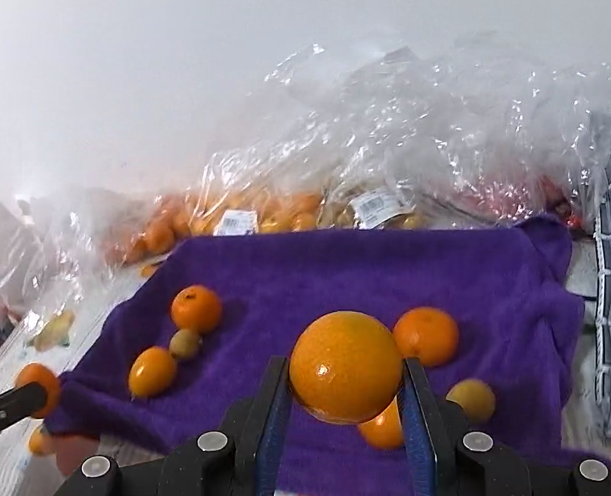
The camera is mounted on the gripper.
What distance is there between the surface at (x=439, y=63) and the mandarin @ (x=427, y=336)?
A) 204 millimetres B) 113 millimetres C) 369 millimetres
A) 204 millimetres
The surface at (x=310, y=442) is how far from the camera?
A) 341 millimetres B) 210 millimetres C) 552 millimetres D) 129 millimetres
B) 210 millimetres
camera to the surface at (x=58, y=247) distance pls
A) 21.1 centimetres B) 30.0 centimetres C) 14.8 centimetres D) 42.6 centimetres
D) 42.6 centimetres
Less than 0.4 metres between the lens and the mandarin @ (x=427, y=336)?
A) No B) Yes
B) Yes
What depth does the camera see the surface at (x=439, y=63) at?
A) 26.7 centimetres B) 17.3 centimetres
A) 26.7 centimetres
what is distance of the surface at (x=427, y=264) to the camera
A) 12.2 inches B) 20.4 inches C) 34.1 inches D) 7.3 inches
A) 12.2 inches
